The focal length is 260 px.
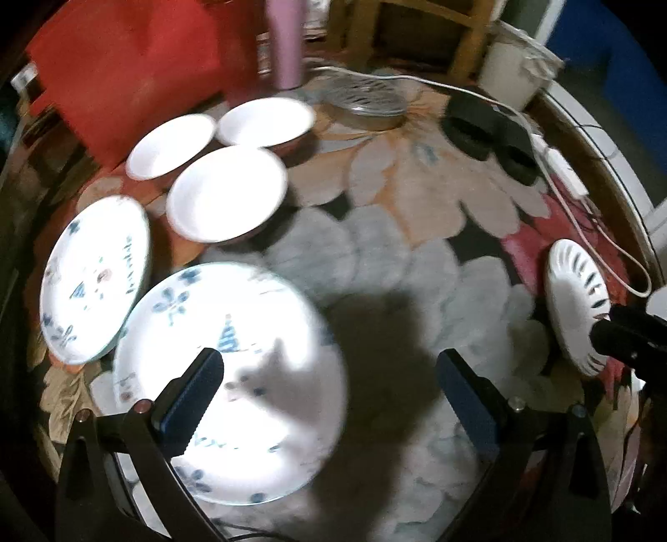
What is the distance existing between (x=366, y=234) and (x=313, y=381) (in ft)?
0.487

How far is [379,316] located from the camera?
0.222 meters

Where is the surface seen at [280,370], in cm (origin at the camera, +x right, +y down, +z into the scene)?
(-4.0, 7.1, 18.8)

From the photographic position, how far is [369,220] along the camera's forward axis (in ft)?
0.851

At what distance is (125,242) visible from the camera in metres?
0.214

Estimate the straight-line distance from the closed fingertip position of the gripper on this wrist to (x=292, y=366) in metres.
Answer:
0.074

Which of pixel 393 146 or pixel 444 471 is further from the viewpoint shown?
pixel 393 146

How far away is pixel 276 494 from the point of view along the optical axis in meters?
0.126

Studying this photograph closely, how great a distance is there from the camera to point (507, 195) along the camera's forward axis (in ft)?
1.017

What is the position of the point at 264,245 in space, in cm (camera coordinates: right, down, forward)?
(-6.5, -3.1, 23.8)

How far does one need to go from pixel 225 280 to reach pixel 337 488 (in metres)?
0.196

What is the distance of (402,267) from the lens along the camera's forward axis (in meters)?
0.242

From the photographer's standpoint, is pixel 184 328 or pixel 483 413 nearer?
pixel 483 413

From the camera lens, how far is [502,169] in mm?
335

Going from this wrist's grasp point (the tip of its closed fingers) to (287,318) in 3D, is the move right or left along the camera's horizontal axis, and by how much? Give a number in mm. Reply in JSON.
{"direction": "left", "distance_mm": 34}

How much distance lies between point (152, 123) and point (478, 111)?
52.7 cm

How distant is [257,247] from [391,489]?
25.5cm

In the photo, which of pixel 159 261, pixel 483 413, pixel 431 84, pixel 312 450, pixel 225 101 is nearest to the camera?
pixel 483 413

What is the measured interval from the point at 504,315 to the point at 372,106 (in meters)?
0.314

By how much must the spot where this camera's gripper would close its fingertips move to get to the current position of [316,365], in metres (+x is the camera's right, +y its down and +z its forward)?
(-0.012, 0.029, 0.051)

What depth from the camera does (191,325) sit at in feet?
0.630

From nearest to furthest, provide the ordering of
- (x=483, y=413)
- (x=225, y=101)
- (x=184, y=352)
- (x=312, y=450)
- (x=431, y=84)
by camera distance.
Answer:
1. (x=483, y=413)
2. (x=312, y=450)
3. (x=184, y=352)
4. (x=225, y=101)
5. (x=431, y=84)

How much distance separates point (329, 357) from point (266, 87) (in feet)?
1.495

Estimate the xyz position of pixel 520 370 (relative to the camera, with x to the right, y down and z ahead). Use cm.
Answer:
(20.3, 10.1, 21.0)

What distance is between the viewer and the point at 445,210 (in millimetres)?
278

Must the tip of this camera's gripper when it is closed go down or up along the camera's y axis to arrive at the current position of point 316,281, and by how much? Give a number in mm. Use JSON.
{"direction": "up", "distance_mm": 32}

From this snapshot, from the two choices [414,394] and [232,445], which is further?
[414,394]
